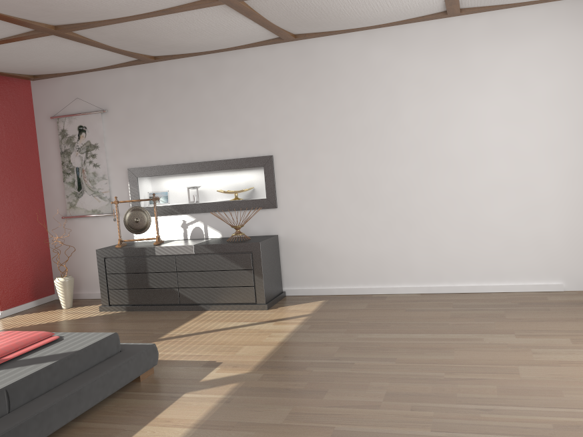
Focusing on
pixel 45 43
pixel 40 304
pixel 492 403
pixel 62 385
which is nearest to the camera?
pixel 492 403

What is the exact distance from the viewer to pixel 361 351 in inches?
152

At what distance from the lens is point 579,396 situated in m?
2.88

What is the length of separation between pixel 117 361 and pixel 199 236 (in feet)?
8.67

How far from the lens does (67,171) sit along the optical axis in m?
6.37

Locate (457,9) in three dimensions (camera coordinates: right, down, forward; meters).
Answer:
(1.31, -1.64, 4.64)

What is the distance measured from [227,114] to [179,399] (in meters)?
3.21

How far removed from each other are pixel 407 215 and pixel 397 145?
0.64 m

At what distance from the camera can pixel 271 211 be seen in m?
5.75

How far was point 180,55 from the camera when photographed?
5.53 meters

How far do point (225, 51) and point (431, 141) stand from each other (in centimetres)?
207

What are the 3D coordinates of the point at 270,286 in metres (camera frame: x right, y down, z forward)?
(-0.19, 0.62, 5.40)

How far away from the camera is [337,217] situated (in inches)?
219

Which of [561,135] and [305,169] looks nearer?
[561,135]

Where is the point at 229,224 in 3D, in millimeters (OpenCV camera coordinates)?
(-576, 55, 5469)

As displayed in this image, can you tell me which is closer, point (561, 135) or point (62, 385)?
point (62, 385)

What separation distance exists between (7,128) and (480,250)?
4.81 meters

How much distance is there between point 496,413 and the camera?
109 inches

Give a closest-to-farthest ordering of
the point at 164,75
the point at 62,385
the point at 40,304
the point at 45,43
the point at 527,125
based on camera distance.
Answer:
the point at 62,385 < the point at 45,43 < the point at 527,125 < the point at 164,75 < the point at 40,304

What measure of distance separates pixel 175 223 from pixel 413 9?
3.11 m

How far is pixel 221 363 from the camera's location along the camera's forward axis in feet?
12.6

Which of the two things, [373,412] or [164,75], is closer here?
[373,412]

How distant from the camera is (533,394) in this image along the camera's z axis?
2949 millimetres
